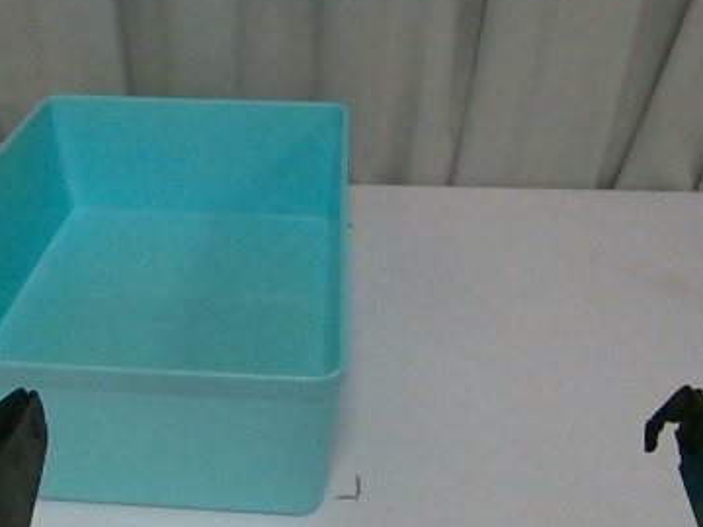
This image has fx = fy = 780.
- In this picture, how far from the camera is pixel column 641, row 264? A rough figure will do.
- I'd estimate 0.65 m.
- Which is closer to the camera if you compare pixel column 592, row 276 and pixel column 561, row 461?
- Pixel column 561, row 461.
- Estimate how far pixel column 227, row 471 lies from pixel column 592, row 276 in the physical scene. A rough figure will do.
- ~0.36 m
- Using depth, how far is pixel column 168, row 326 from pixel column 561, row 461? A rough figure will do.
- Straight line: 0.26 m.
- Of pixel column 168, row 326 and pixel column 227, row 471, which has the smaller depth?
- Pixel column 227, row 471, it seems.
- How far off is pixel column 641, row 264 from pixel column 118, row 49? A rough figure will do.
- Roughly 0.45 m.
